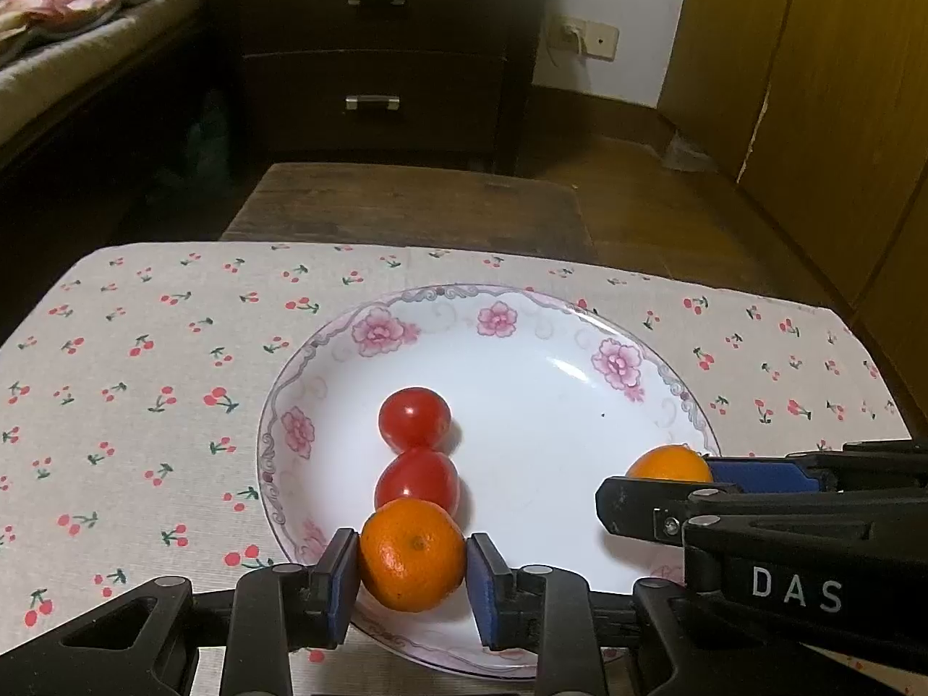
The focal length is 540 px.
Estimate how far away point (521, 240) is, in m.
0.380
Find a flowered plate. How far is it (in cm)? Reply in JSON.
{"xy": [553, 394], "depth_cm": 25.4}
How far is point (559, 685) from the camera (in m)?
0.066
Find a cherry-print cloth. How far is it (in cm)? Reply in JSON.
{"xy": [95, 463], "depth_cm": 22.0}
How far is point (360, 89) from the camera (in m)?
0.817
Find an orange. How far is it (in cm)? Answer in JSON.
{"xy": [412, 554], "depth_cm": 14.6}
